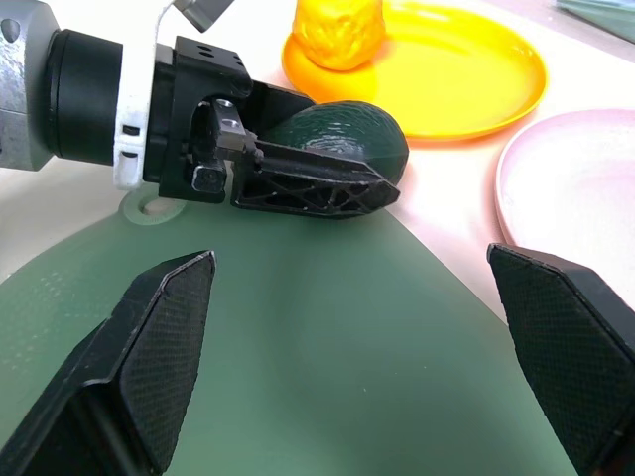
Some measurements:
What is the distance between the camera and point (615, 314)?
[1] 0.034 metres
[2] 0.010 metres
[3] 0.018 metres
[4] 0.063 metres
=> 4
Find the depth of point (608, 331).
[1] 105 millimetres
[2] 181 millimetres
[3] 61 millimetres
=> 3
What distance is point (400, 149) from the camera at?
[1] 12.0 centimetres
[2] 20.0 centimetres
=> 2
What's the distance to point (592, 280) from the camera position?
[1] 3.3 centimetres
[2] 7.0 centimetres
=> 2
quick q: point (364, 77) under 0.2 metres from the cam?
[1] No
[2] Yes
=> 1
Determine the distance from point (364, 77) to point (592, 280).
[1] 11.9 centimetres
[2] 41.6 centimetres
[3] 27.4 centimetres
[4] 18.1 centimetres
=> 3
